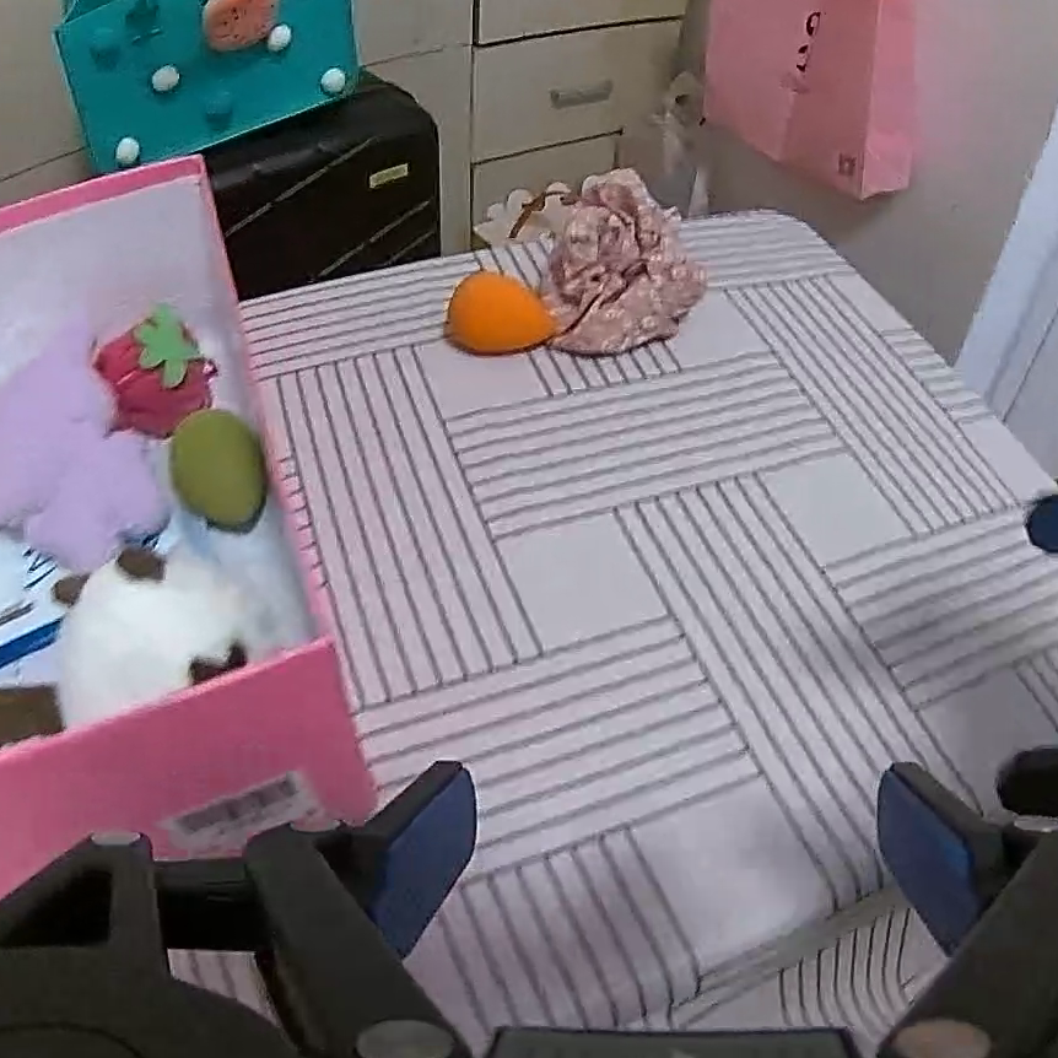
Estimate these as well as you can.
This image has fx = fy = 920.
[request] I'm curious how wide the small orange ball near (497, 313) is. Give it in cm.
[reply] roughly 5.4 cm
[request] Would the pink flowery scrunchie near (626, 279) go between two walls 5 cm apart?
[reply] no
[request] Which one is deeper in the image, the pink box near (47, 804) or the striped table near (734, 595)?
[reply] the striped table
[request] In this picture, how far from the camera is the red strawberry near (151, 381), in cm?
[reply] roughly 36.1 cm
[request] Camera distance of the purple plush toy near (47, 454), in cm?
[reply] roughly 29.4 cm
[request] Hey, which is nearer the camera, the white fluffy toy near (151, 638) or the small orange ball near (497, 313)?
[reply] the white fluffy toy
